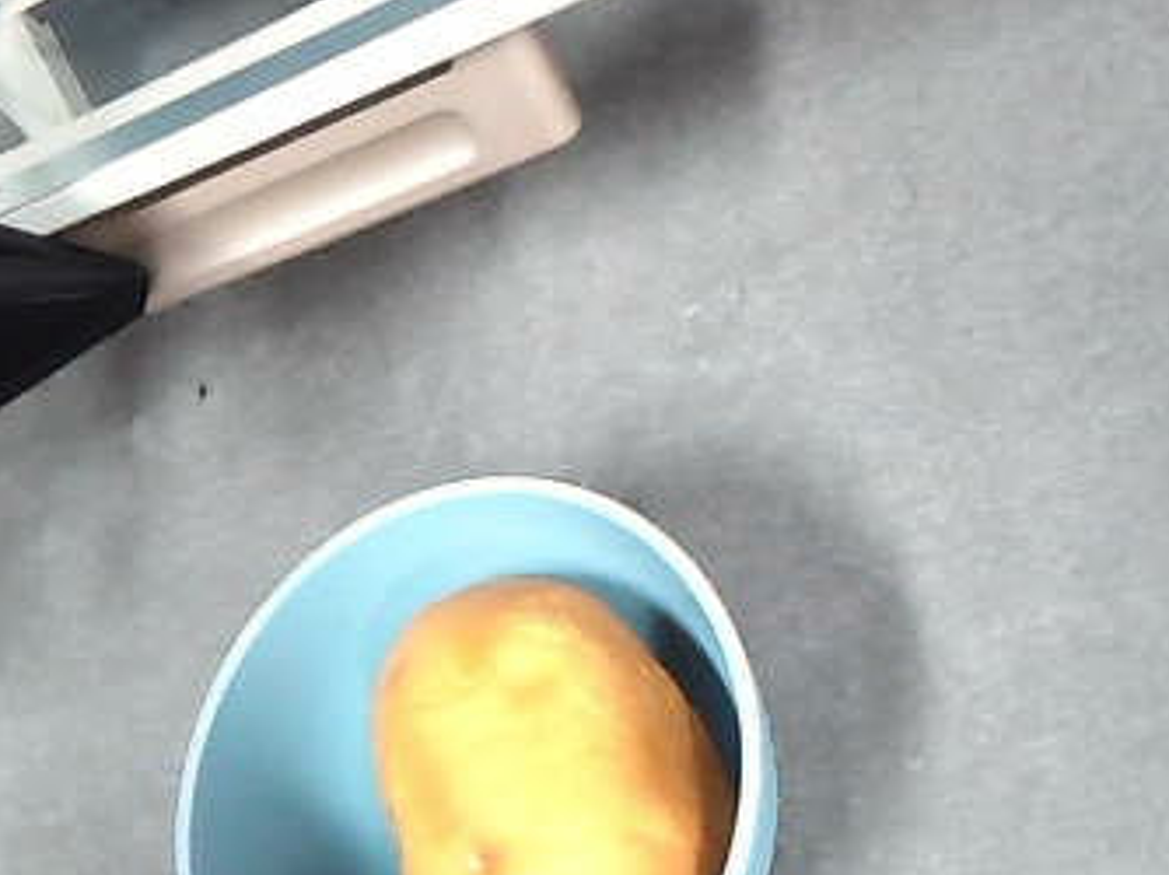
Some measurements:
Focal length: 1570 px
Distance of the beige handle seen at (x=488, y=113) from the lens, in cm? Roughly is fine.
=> 34
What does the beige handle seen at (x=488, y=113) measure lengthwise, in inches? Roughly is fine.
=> 4
